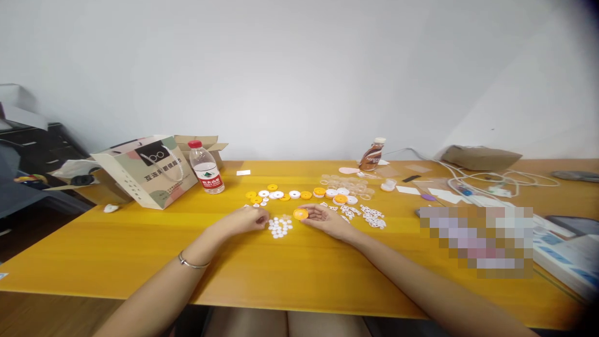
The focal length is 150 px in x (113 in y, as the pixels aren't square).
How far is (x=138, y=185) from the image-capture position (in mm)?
314

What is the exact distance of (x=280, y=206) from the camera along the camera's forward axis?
0.430m

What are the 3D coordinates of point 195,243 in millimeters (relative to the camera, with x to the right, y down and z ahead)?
(-185, 178, 240)

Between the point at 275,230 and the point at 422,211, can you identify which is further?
the point at 422,211

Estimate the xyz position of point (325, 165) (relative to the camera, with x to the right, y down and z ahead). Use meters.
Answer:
(0.106, -0.014, 0.707)

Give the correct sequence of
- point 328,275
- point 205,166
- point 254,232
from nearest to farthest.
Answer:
1. point 328,275
2. point 254,232
3. point 205,166

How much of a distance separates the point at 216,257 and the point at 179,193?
0.292 m

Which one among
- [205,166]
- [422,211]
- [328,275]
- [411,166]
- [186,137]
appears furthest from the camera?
[411,166]

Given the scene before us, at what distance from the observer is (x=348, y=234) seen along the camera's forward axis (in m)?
0.302

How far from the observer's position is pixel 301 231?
13.95 inches

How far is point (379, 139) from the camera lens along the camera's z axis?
58.4 centimetres

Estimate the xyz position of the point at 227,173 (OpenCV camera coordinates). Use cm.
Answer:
(-29.4, 2.6, 57.9)

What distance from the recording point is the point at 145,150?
0.307 m

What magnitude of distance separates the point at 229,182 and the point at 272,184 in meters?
0.163

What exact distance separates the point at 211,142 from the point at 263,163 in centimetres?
24.5

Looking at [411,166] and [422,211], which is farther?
[411,166]

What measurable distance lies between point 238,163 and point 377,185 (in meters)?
0.547

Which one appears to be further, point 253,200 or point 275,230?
point 253,200

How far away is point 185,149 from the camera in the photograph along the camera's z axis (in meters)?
0.436

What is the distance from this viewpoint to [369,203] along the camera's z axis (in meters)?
0.475

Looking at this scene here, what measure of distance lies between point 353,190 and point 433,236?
8.05 inches

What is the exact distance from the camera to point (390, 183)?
0.528 m

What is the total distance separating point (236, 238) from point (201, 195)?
0.760 ft
